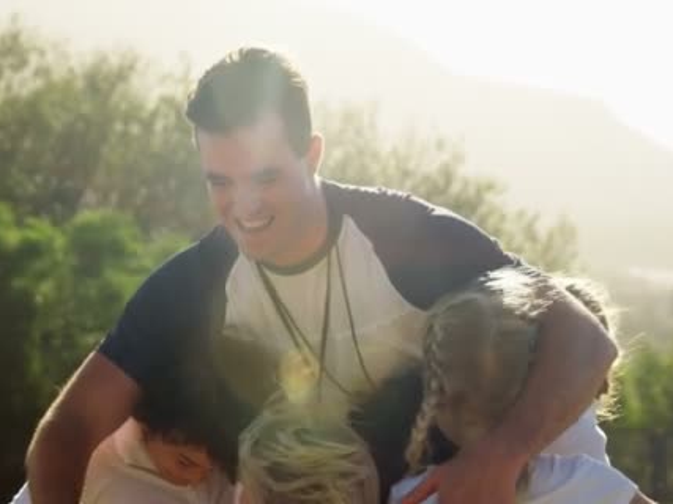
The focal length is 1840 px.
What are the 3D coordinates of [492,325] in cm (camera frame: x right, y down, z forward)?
(27, 13, 315)

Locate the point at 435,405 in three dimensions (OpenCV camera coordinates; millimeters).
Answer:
(170, 264, 3159)

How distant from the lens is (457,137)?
43.9 metres

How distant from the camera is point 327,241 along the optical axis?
378cm

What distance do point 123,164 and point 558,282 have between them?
38.7 meters

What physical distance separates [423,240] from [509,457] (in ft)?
2.36

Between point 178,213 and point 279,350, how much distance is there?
37.5m

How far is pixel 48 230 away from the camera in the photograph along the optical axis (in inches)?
807

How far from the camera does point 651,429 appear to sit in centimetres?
2523

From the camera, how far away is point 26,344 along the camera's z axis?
18.8m

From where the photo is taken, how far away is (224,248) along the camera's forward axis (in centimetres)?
394

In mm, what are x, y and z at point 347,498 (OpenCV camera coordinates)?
(20, 438, 3268)

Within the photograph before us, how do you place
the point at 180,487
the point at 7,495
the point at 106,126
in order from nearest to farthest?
the point at 180,487, the point at 7,495, the point at 106,126

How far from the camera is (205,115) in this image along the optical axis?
363 cm

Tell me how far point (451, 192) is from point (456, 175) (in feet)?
2.97

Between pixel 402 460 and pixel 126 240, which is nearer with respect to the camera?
pixel 402 460

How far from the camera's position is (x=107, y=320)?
20127 mm

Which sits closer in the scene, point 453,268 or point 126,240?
point 453,268

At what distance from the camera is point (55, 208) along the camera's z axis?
41.4 m

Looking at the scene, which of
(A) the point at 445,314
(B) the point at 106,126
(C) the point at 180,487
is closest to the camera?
(A) the point at 445,314

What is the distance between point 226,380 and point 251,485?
1.27 feet

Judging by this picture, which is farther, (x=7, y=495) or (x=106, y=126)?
(x=106, y=126)

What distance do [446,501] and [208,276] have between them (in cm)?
99
